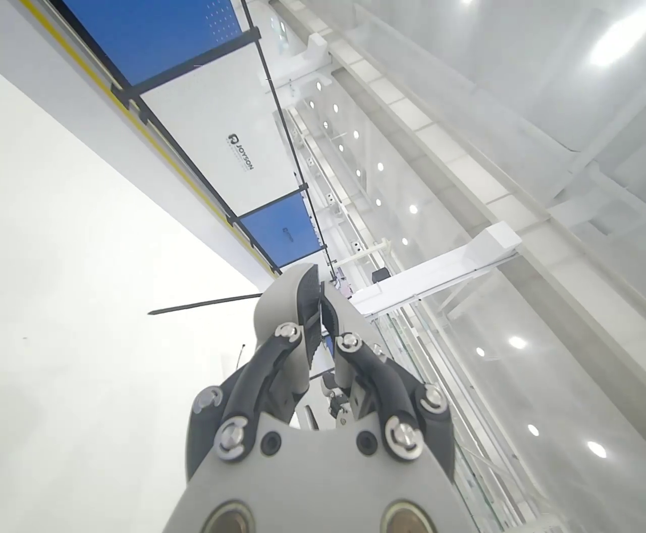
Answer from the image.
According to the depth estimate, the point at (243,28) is 1.33 metres from the camera.
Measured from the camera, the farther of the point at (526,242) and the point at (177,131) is the point at (526,242).
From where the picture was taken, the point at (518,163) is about 2.34 metres away.
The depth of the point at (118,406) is 0.24 metres.
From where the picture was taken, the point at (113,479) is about 0.20 metres away.
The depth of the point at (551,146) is 1.99 metres.
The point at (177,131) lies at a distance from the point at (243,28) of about 0.80 metres.
